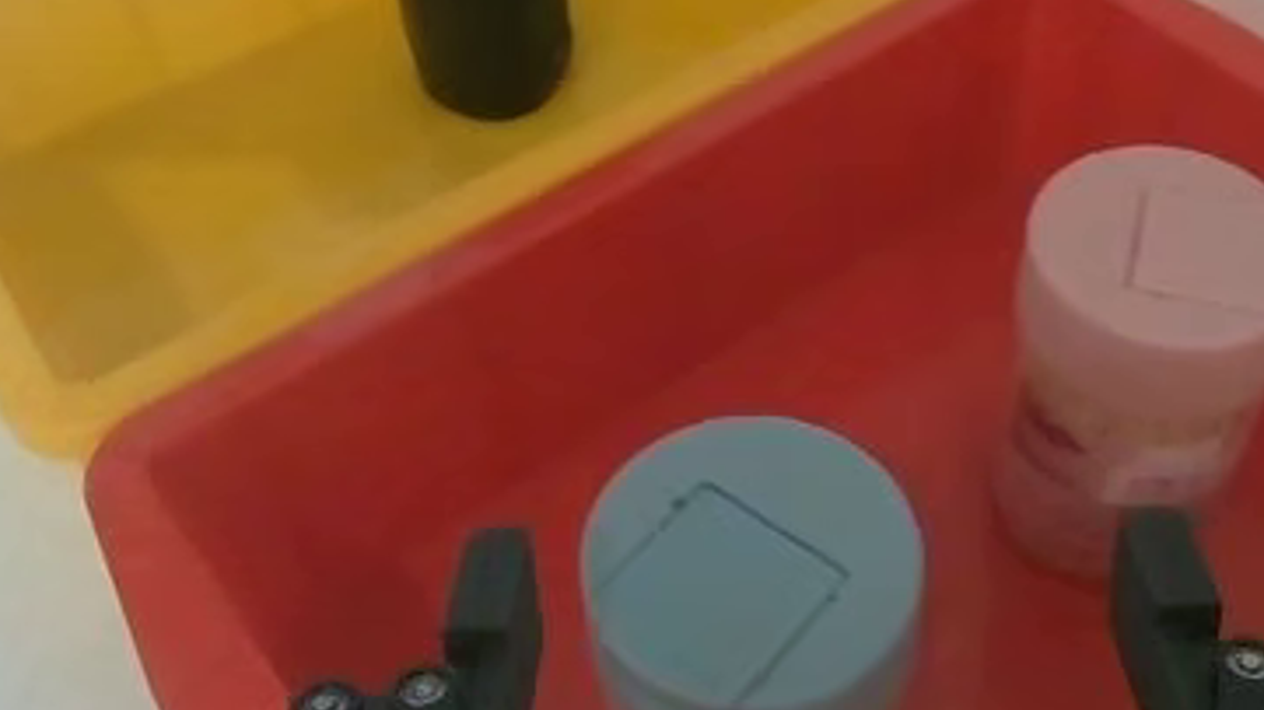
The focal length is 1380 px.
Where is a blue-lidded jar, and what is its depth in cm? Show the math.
Location: (751, 627)
Edge pixels: (594, 645), (915, 616)
Apparent size = √((915 - 594)² + (645 - 616)²) = 322 px
Real size ≈ 4.5 cm
Depth = focal length · real size / apparent size = 1380 · 4.5 / 322 = 19.3 cm
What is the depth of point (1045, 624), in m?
0.278
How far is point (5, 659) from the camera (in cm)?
28.5
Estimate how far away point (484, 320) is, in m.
0.263
